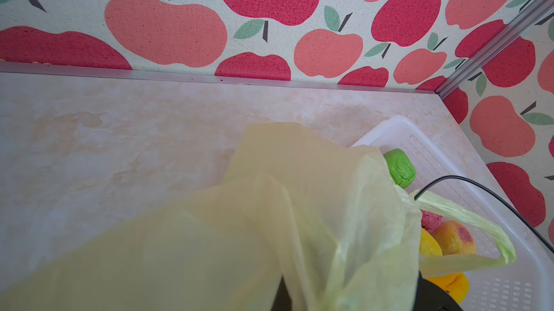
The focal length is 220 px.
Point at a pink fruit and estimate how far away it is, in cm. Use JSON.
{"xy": [169, 34], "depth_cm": 39.5}
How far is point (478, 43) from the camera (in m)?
0.666
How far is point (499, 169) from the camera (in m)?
0.676
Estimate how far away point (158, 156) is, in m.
0.343
